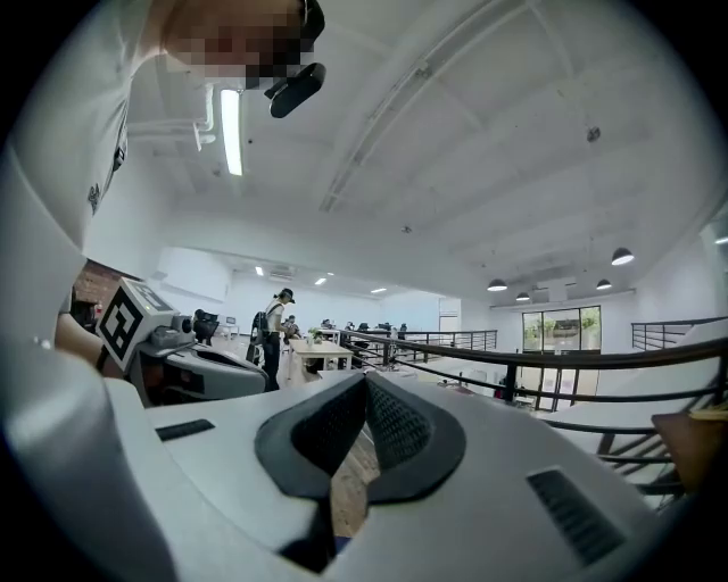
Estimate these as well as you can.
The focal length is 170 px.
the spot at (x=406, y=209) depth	3.49 m
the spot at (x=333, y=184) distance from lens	2.63 m
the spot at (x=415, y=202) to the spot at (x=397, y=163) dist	1.07 m
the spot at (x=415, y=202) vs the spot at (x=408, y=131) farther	the spot at (x=415, y=202)
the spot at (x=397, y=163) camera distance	2.34 m
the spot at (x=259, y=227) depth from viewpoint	2.82 m
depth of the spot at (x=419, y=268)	4.43 m
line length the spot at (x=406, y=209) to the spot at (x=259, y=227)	3.00 m
